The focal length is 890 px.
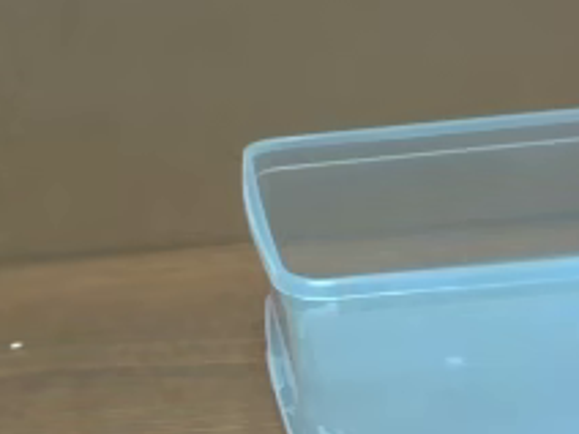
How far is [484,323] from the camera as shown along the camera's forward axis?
353 mm

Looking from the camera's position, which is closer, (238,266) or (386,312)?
(386,312)

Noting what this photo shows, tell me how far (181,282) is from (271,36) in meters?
0.172

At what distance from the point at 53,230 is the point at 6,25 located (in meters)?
0.146

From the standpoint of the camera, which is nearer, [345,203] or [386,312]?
[386,312]

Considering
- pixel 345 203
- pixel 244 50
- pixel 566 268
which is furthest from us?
pixel 244 50

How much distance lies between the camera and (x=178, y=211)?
630 mm

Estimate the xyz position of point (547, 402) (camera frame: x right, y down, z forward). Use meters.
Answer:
(0.108, 0.079, 0.383)

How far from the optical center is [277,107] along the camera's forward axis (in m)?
0.608

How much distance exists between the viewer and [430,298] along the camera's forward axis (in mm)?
343

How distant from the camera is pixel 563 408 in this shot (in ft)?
1.265

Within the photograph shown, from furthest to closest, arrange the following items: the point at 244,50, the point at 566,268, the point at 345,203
the point at 244,50
the point at 345,203
the point at 566,268

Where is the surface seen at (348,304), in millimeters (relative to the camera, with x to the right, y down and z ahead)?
(22, 34, 341)

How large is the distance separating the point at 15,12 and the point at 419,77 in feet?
0.881

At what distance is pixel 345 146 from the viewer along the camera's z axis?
0.493 m

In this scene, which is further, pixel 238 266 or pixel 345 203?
pixel 238 266

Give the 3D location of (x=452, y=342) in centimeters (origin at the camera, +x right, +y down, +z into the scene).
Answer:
(6.3, 5.0, 35.6)

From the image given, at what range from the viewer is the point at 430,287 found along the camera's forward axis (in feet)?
1.104

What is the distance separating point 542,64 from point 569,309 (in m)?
0.298

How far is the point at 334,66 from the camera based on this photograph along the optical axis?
601 mm

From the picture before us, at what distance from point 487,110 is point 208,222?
0.206 meters

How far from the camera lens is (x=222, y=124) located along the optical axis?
0.608 m

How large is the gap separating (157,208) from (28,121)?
0.107 m
